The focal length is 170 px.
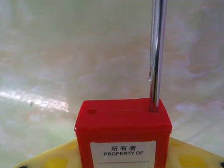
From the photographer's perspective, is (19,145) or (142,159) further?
(19,145)

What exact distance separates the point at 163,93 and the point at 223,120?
0.175 feet

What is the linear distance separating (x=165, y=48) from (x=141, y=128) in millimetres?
54

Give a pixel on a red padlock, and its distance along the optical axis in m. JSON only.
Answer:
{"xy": [123, 124], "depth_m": 0.066}

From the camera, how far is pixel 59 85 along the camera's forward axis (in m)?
0.103

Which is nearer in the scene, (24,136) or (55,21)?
(55,21)

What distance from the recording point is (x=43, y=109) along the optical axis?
0.355ft

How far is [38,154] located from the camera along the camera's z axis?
120mm

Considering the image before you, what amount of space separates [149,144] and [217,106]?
0.245ft

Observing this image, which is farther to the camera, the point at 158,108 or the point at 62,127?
the point at 62,127

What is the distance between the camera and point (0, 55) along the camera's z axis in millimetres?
95

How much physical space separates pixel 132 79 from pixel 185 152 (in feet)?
0.163

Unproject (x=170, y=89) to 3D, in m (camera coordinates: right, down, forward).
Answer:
(0.038, 0.003, 0.107)

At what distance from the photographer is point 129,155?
71 millimetres

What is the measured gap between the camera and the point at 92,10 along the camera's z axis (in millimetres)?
89

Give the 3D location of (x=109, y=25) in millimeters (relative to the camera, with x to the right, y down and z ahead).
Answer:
(-2, -33, 92)

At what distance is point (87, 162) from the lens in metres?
0.073

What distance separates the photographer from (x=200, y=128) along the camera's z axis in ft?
0.390
